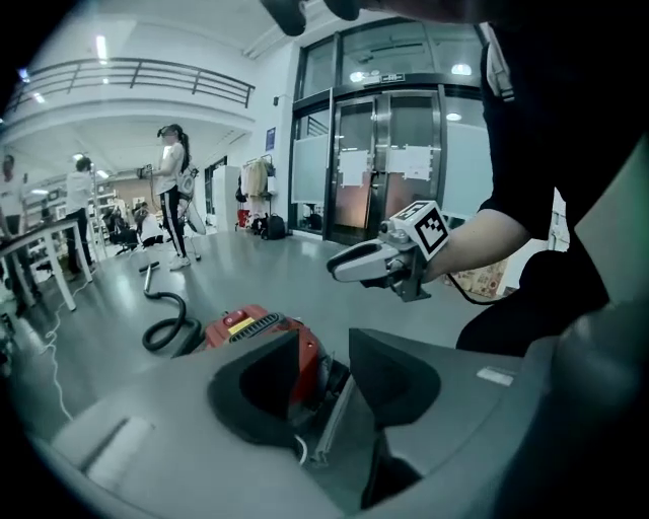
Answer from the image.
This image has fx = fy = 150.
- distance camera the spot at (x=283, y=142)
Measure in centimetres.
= 241.9
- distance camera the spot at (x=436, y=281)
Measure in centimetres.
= 145.0
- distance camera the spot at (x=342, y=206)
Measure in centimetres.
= 238.1
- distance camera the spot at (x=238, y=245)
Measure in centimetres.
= 215.4
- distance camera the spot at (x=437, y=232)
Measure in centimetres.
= 20.1
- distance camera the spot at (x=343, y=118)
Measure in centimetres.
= 192.0
